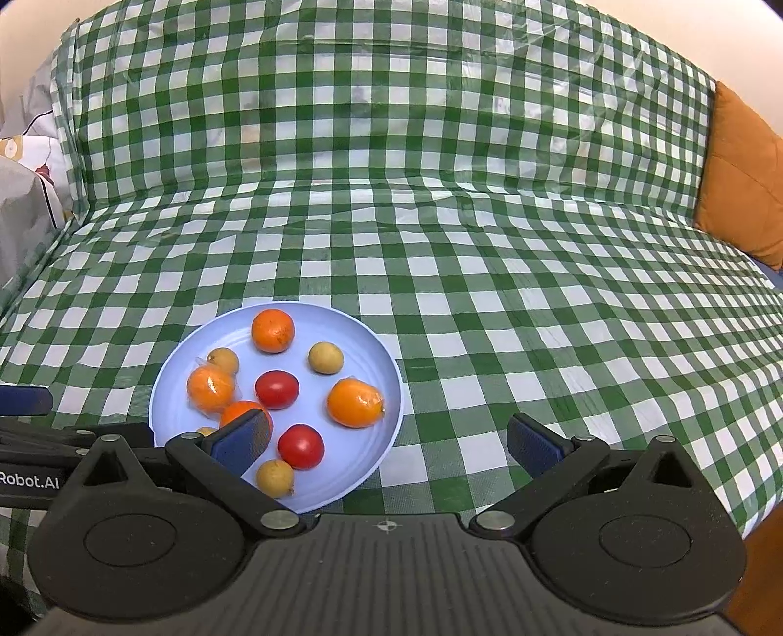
<question>Does the larger orange at (x=355, y=402) surpass 60mm in width? (yes/no)</question>
<answer>No</answer>
<question>I'd like to know the width of the yellow fruit at (x=324, y=358). Roughly is fine.</question>
<answer>That'd be about 29mm.</answer>
<question>depth from camera for the larger orange at (x=355, y=402)
Roughly is fine.</question>
<answer>Its depth is about 255mm.</answer>
<question>How far off is the red tomato-like fruit at (x=300, y=447) from whoever took this picture? Roughly is fine.</question>
<answer>About 229mm.</answer>
